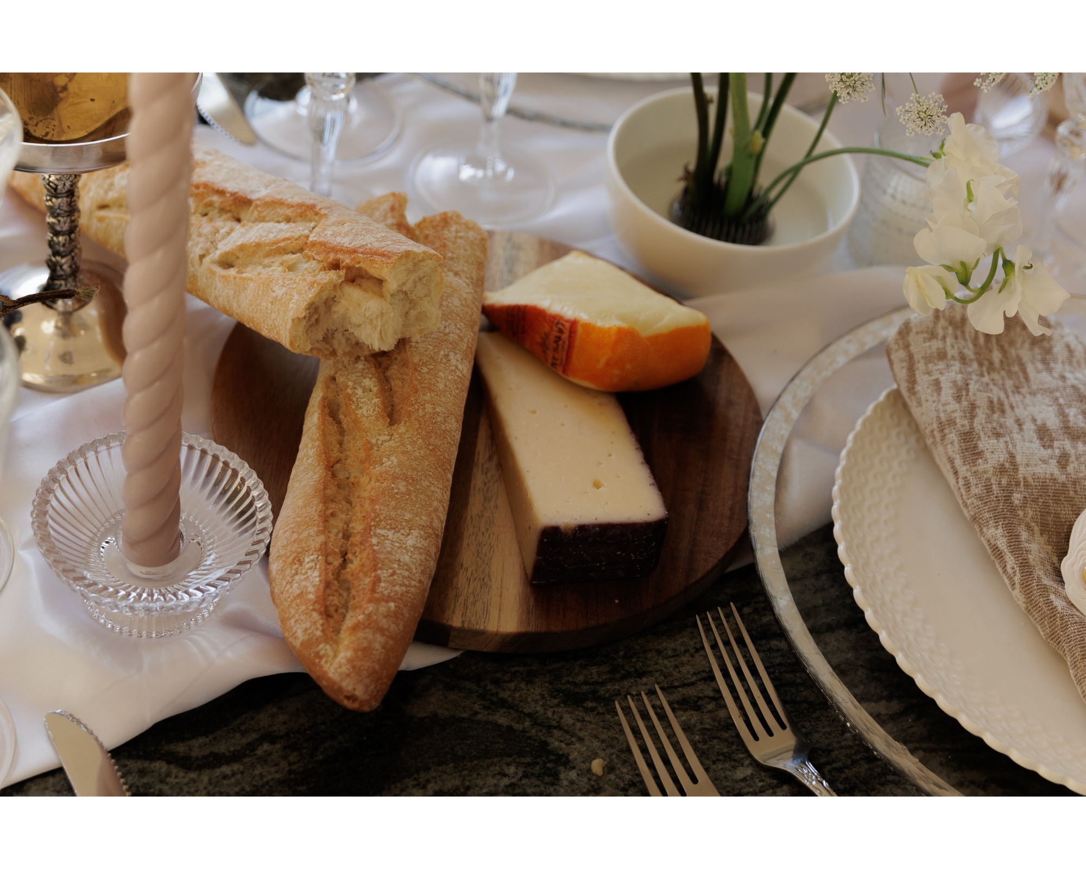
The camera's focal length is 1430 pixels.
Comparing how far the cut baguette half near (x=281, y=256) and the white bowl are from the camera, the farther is the white bowl.
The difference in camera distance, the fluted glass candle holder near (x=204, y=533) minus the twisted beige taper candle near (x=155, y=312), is 5.0 in.
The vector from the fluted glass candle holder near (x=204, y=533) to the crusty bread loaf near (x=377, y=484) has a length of 3.1 in.
